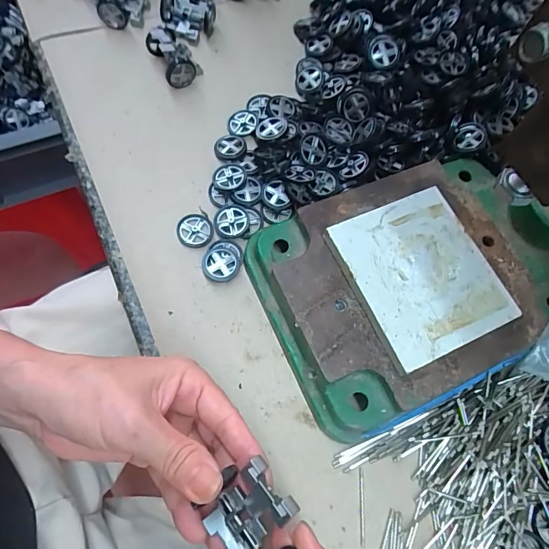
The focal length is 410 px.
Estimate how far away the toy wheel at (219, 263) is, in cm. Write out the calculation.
Opposite edges: (202, 264), (241, 264)
Actual size ≈ 3.0 cm
Size in the image = 241 − 202 = 39 px
Distance = focal length × actual size ÷ size in the image = 410 × 3.0 ÷ 39 = 31.5 cm
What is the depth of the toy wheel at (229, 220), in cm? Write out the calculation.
Opposite edges: (213, 222), (250, 222)
Actual size ≈ 2.8 cm
Size in the image = 250 − 213 = 37 px
Distance = focal length × actual size ÷ size in the image = 410 × 2.8 ÷ 37 = 31.0 cm
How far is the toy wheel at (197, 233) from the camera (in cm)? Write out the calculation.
Opposite edges: (176, 231), (213, 231)
Actual size ≈ 2.9 cm
Size in the image = 213 − 176 = 37 px
Distance = focal length × actual size ÷ size in the image = 410 × 2.9 ÷ 37 = 32.1 cm
